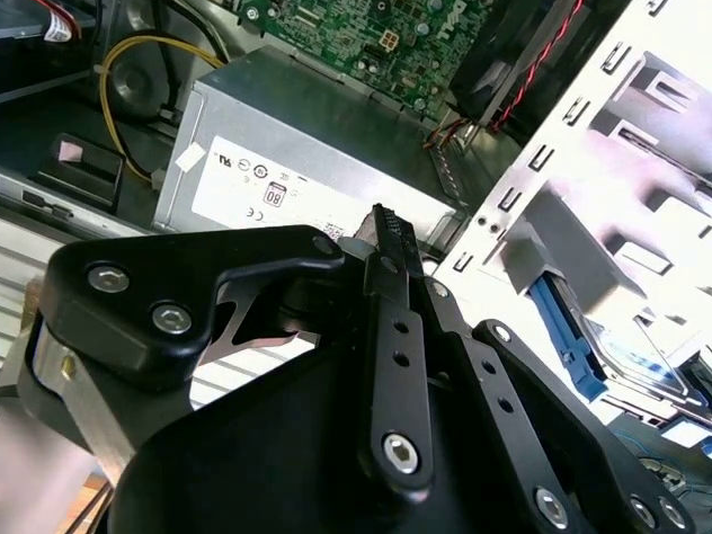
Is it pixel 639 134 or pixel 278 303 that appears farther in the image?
pixel 639 134

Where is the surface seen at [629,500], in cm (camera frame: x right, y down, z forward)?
(4.5, 3.9, 7.3)

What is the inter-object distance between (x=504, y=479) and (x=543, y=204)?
1.123 ft

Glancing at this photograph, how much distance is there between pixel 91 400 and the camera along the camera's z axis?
0.070 m

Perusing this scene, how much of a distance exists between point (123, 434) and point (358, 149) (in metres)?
0.181

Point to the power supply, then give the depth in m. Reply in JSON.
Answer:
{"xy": [299, 167], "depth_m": 0.209}

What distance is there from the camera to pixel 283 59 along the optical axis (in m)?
0.307

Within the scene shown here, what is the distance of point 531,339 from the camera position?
463mm

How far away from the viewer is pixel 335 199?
0.217 m

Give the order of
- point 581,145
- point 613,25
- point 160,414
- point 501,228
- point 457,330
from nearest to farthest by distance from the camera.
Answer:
point 160,414 < point 457,330 < point 613,25 < point 501,228 < point 581,145

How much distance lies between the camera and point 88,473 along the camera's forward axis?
0.410m

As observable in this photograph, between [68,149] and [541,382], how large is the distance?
0.227 meters

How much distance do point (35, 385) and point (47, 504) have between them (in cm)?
41.2

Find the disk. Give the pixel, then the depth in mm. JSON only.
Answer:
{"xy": [641, 362], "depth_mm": 314}

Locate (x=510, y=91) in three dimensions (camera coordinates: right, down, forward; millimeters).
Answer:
(65, -74, 186)

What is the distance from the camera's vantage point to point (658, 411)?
29.1cm

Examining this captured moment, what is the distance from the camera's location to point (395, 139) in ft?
0.883

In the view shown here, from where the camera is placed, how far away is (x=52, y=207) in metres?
0.213

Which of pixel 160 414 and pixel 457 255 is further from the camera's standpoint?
pixel 457 255
